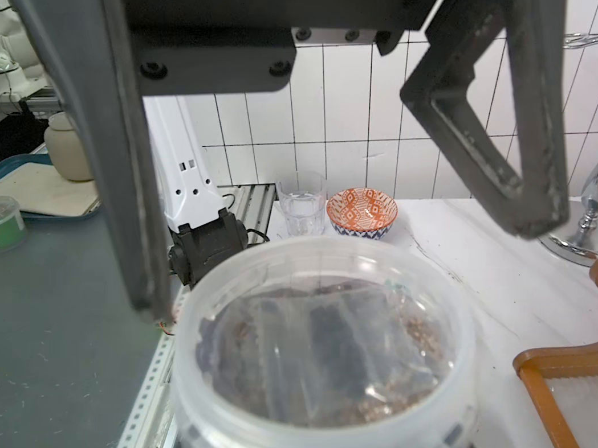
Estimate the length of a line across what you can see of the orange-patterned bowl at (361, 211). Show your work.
Physical size ≈ 12.0 cm
Edges: (326, 206), (396, 217)
Apparent size = √((396 - 326)² + (217 - 206)²) = 71 px
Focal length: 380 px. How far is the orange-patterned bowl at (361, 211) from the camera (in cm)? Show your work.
Depth = focal length · physical size / apparent size = 380 · 12.0 / 71 = 64.2 cm
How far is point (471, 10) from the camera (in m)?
0.108
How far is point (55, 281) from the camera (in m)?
0.601
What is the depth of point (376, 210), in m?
0.661
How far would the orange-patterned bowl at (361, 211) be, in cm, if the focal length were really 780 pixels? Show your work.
Depth = focal length · physical size / apparent size = 780 · 12.0 / 71 = 131.8 cm
